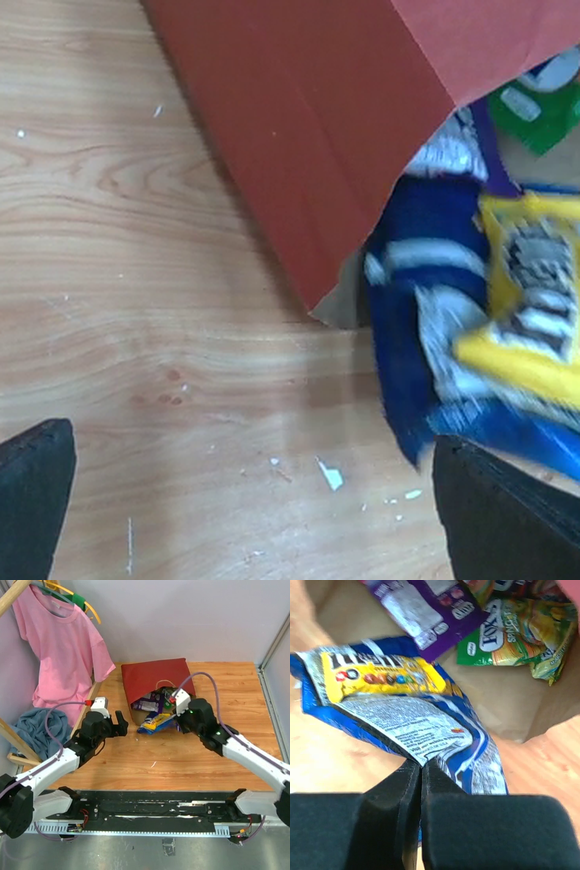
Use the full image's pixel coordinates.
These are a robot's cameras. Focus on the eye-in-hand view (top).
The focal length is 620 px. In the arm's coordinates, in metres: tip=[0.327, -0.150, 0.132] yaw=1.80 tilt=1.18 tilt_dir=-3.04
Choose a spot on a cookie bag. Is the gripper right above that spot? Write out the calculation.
Cookie bag: at (418, 375)
Going straight down, the gripper lands at: (172, 485)
Error right in the image ≈ 0.083 m
Error up in the image ≈ 0.041 m
Image right, in the arm's axes = (cos(yaw), sin(yaw)) = (cos(1.80), sin(1.80)) = (-0.227, 0.974)
Image up, in the arm's axes = (-sin(yaw), cos(yaw)) = (-0.974, -0.227)
Move = error right * image right + error up * image up = 0.083 * (-0.227, 0.974) + 0.041 * (-0.974, -0.227) = (-0.059, 0.072) m
Goal = tip + move = (0.327, -0.150) + (-0.059, 0.072) = (0.268, -0.078) m
Distance to move = sqrt((-0.059)^2 + 0.072^2) = 0.093 m
Lined up (within 0.02 m)? 0.093 >= 0.02, so no
